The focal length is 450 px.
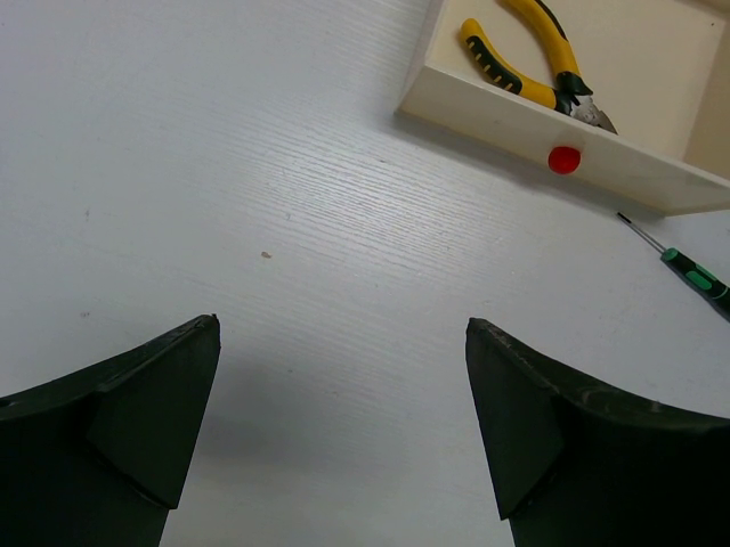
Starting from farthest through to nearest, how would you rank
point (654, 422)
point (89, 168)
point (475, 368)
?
point (89, 168) → point (475, 368) → point (654, 422)

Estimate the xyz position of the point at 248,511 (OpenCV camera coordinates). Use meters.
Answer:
(-0.073, 0.157, 0.298)

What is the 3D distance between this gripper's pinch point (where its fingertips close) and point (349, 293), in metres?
0.156

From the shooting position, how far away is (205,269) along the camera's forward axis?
0.293 m

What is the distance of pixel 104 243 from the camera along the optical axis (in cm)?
28.5

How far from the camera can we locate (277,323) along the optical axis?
29.9cm

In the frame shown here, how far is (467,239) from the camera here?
0.316m

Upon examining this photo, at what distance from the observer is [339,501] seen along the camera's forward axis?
0.306 metres

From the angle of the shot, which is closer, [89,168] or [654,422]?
[654,422]

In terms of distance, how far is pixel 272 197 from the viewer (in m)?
0.298

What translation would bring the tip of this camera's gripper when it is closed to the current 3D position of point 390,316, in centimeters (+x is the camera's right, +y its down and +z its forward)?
(2.9, 1.0, 16.0)

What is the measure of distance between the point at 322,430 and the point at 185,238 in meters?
0.157

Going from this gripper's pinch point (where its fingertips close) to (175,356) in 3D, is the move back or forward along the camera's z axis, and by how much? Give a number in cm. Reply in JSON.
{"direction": "back", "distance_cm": 3.4}

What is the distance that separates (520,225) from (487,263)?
0.123ft

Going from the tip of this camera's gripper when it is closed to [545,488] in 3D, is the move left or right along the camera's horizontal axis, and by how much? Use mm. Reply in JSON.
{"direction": "right", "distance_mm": 42}

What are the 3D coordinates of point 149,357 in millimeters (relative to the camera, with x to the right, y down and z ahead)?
(-49, 19, 105)

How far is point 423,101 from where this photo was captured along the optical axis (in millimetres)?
280

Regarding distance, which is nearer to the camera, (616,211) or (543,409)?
(543,409)

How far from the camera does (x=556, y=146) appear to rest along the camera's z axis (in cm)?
28.1

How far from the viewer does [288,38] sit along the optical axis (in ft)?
0.977

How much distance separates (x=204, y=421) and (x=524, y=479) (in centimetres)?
24.6

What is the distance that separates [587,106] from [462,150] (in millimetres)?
92

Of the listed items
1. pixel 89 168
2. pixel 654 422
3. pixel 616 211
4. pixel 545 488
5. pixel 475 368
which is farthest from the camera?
pixel 616 211

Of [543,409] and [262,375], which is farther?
[262,375]

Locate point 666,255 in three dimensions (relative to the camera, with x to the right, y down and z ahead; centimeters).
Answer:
(23.3, -1.6, 33.2)

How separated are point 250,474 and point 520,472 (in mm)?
243

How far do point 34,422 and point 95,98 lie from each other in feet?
0.926
